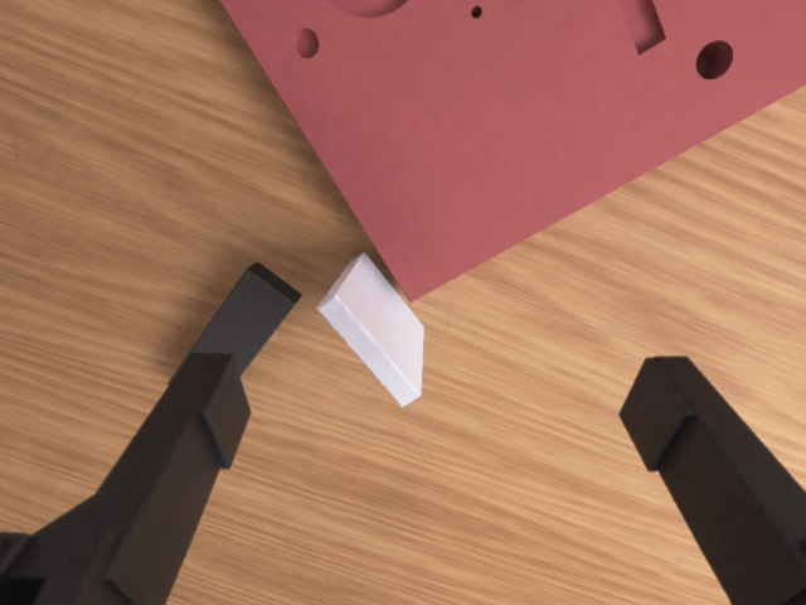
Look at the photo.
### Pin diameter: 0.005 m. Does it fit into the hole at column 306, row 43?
Yes.

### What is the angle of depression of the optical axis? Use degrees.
70°.

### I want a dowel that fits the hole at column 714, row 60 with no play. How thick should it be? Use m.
0.013 m.

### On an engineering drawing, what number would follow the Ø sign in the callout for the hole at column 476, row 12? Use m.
0.004 m.

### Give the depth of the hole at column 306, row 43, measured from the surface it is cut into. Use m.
0.004 m.

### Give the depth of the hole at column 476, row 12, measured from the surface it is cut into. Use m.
0.007 m.

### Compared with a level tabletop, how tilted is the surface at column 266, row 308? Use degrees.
0°.

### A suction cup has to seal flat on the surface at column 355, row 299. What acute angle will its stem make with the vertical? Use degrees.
90°.

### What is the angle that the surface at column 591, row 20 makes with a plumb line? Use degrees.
90°.

